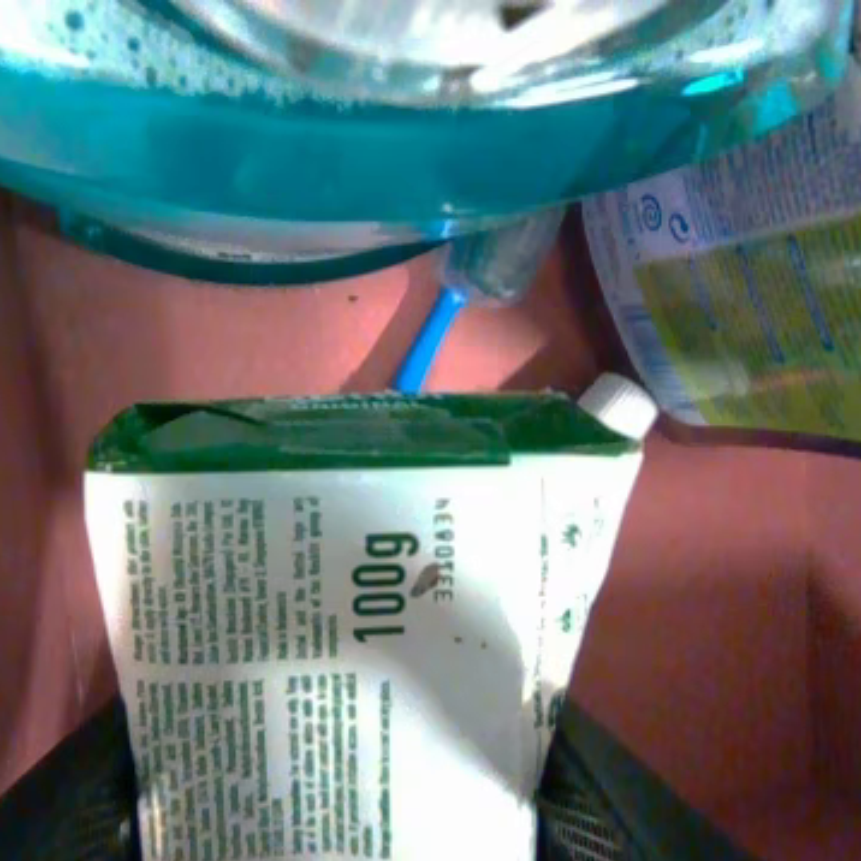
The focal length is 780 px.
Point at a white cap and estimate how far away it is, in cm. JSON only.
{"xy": [614, 400], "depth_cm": 17.8}
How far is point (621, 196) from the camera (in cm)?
15.3
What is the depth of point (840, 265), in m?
0.107
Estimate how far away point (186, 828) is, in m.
0.074
